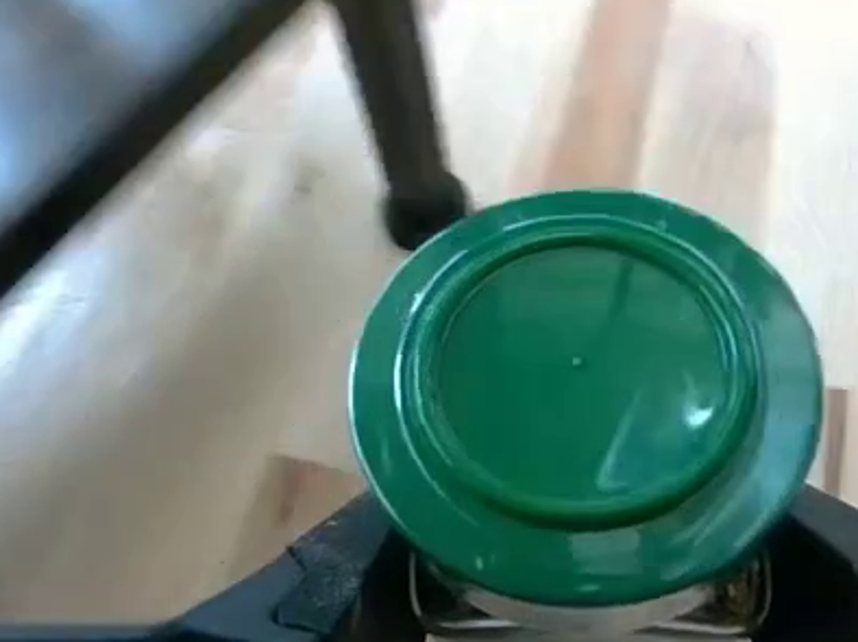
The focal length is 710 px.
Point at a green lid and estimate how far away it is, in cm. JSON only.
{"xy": [586, 384], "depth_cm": 7.1}
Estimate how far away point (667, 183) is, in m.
0.240
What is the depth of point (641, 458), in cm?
6.8
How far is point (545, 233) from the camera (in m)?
0.078
